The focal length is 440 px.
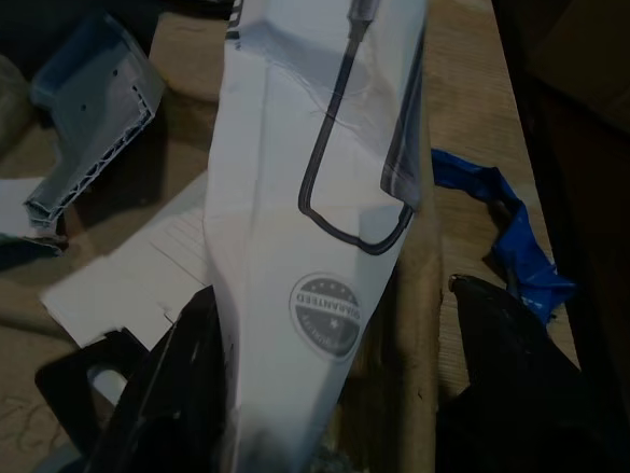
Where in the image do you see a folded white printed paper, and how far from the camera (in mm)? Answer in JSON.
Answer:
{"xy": [311, 188], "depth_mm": 90}

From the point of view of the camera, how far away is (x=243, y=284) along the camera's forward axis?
7.6cm

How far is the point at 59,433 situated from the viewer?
0.10 meters

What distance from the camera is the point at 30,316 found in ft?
0.38

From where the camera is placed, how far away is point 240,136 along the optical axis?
0.10m

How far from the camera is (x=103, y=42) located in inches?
6.36

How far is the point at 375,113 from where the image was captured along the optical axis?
99 mm

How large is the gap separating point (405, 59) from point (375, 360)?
7.3 cm

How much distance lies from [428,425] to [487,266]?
0.281 feet

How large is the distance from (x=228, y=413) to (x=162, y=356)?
15 mm

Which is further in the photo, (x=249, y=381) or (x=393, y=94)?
(x=393, y=94)

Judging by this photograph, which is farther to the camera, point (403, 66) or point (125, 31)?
point (125, 31)

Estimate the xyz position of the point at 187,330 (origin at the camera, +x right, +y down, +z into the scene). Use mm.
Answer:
(-22, 16, 76)

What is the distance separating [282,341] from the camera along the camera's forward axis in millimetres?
72

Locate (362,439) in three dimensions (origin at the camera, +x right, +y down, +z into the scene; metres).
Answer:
(0.012, 0.049, 0.107)

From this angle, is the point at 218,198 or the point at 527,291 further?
the point at 527,291

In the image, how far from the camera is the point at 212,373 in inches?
2.82

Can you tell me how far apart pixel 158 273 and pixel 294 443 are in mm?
76
